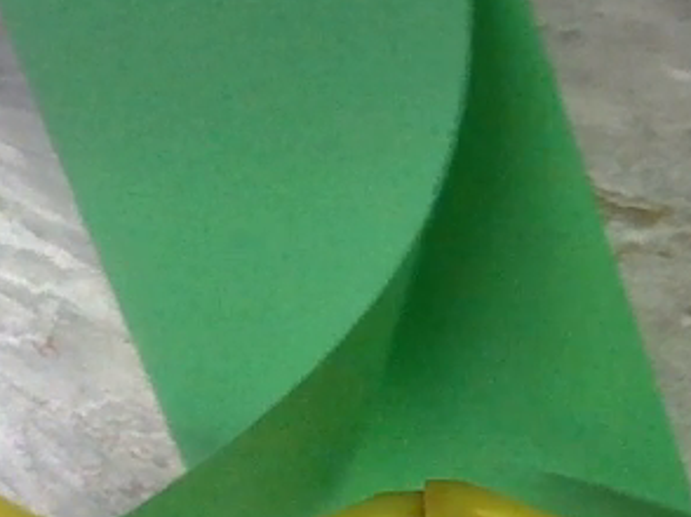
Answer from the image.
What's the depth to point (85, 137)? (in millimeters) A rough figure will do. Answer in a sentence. Relative to the camera, point (85, 137) sits at a depth of 150mm.
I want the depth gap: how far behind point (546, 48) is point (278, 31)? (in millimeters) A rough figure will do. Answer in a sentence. Point (278, 31) sits deeper in the scene than point (546, 48), by 25mm.
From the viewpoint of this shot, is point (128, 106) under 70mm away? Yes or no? No
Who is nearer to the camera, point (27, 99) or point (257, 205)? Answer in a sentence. From the camera's viewpoint, the closer of point (27, 99) and point (257, 205) is point (257, 205).
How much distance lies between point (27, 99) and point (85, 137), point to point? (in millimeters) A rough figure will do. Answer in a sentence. A straight line from point (27, 99) to point (85, 137) would be 19mm long.
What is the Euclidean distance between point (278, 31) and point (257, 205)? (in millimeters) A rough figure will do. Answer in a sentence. The distance separating point (278, 31) and point (257, 205) is roughly 26mm.
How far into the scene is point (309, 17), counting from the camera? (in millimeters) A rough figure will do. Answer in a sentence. The estimated depth of point (309, 17) from the camera is 100mm.
